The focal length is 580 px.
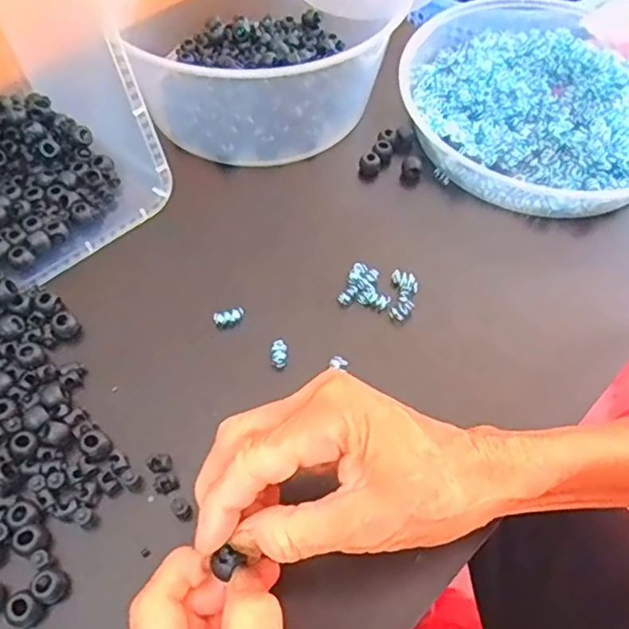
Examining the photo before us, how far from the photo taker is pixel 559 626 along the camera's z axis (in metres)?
0.46

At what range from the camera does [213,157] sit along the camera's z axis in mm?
436

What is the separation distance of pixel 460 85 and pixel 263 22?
187 mm

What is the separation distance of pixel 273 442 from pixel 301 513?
0.104 ft

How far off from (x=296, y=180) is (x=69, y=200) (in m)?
0.16

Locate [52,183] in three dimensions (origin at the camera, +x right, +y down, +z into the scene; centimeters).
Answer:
(-18.3, -9.2, 40.6)

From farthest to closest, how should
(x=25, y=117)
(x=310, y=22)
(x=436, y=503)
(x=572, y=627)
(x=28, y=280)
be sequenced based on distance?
(x=310, y=22) → (x=572, y=627) → (x=25, y=117) → (x=28, y=280) → (x=436, y=503)

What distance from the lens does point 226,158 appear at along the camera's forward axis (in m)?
0.44

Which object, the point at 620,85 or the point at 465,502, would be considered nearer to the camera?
the point at 465,502

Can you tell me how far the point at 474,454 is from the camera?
24.0cm

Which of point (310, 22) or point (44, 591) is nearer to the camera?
point (44, 591)

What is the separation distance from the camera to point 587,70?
0.47 meters

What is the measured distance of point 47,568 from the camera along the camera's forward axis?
28.7 cm

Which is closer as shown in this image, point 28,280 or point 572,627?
point 28,280

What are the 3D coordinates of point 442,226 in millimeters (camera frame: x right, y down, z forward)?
(95, -66, 433)

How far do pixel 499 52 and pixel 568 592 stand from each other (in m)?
0.44

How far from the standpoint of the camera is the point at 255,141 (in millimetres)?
442

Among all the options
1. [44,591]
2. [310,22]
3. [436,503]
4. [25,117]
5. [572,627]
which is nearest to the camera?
[436,503]

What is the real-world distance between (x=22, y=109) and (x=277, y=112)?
18.4 cm

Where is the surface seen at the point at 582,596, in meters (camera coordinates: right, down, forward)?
(0.213, 0.225, 0.461)

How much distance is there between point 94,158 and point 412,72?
0.25 metres

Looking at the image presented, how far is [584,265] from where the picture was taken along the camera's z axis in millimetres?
414

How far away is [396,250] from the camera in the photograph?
43.8 centimetres
